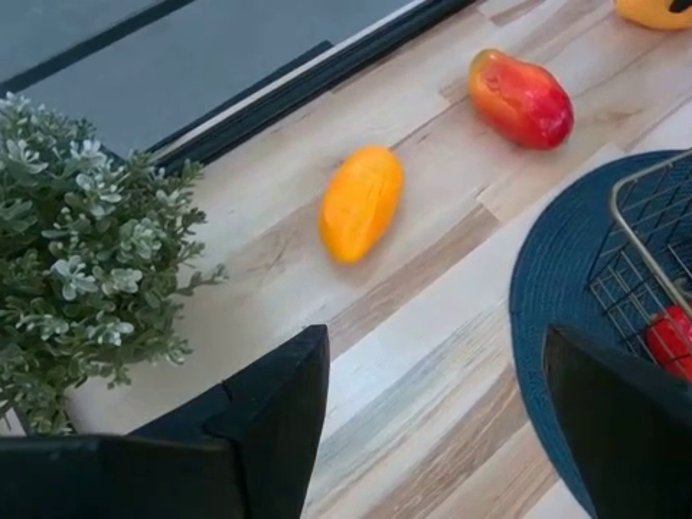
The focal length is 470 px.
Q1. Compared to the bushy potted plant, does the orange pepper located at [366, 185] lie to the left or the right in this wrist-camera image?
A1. Right

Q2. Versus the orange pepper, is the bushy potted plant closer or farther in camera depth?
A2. Closer

